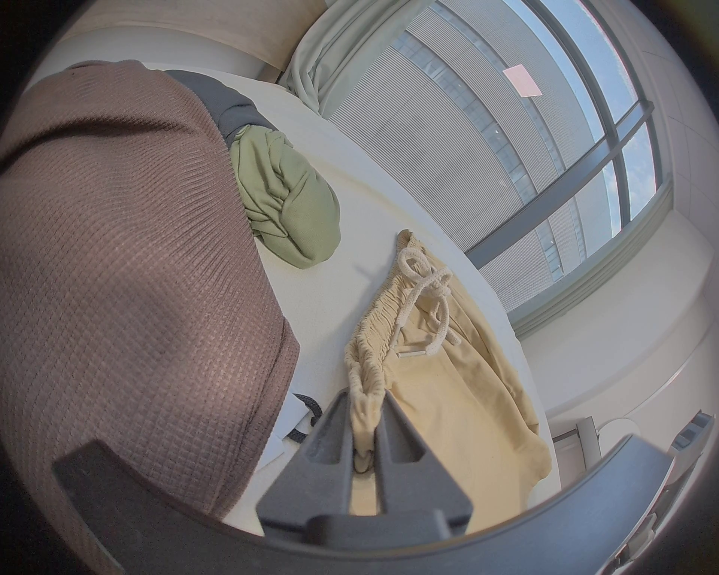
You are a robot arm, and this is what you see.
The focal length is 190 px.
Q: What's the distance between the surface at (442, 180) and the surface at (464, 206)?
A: 236 millimeters
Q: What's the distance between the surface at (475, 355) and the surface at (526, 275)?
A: 1671 millimeters
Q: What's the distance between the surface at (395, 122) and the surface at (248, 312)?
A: 1183 millimeters
